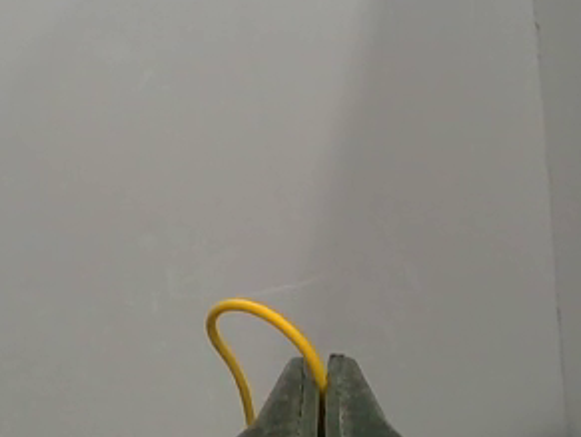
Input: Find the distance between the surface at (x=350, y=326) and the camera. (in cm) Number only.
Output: 80.9
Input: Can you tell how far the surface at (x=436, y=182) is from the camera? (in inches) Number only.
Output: 31.5
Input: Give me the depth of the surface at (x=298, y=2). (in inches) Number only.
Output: 28.0
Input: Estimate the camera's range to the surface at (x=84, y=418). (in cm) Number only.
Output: 73.7
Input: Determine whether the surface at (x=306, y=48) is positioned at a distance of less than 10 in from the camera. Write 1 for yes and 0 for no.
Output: 0
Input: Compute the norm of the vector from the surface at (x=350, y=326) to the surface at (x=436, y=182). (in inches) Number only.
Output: 6.8
